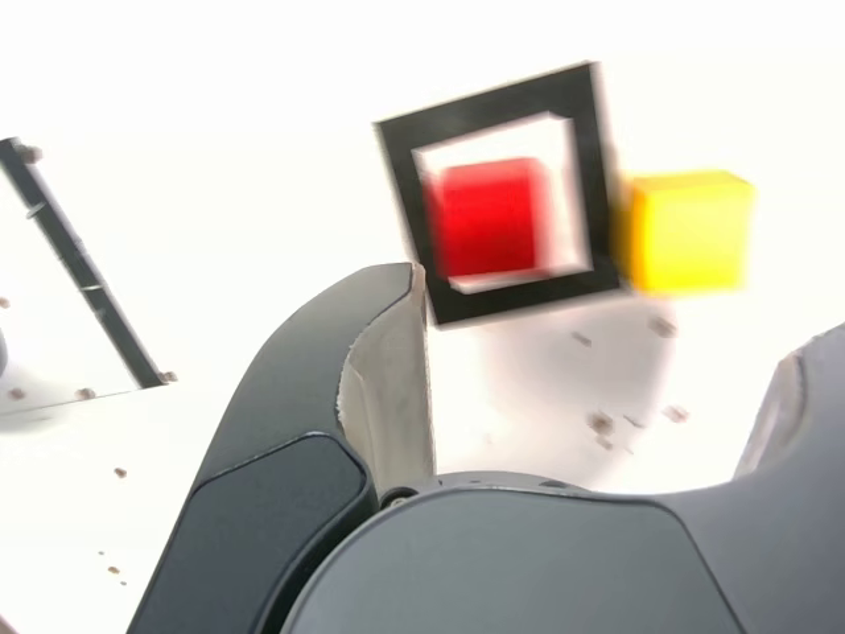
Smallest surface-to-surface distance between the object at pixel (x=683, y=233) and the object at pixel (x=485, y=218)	3.6cm
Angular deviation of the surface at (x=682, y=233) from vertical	88°
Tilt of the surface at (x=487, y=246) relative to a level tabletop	1°
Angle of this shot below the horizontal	61°
